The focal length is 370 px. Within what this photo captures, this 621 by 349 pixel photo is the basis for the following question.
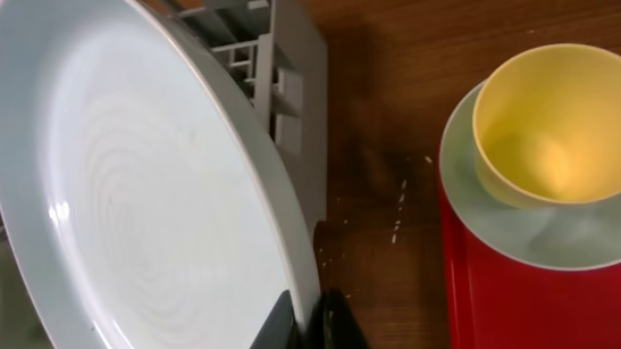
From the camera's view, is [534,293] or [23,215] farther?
[534,293]

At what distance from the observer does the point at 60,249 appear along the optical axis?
0.20m

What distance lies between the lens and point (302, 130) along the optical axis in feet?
0.85

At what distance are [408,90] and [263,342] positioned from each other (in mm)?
259

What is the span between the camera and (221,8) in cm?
28.7

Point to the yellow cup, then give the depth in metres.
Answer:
(569, 114), 0.208 metres

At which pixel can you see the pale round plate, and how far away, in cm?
(144,201), 15.1 cm

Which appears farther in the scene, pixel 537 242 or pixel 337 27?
pixel 337 27

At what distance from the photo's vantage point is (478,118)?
0.19 m

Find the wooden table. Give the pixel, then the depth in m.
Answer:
(399, 216), 0.271 m

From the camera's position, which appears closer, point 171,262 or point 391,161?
point 171,262

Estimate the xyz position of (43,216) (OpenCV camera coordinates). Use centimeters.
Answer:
(-14.0, 2.2, 19.3)

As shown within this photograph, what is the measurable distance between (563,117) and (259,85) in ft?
0.59

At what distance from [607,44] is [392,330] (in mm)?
247

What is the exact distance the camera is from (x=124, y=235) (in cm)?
16.6

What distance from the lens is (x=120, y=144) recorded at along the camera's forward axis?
0.15 m

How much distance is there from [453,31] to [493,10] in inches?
1.27

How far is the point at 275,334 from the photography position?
68 mm

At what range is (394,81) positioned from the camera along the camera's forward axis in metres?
0.30

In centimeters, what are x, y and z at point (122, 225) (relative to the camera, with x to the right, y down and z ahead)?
(-8.4, 2.3, 16.5)
